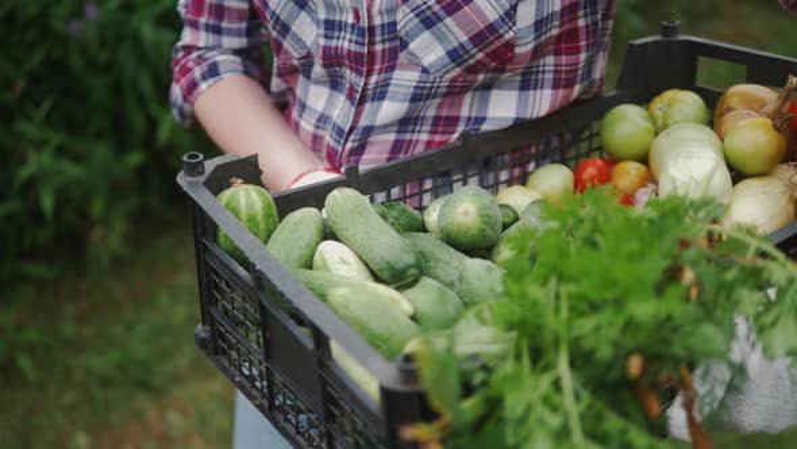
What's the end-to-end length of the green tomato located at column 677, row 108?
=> Best guess, 0.07 metres.
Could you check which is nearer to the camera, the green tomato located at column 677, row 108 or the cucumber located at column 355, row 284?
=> The nearer one is the cucumber.
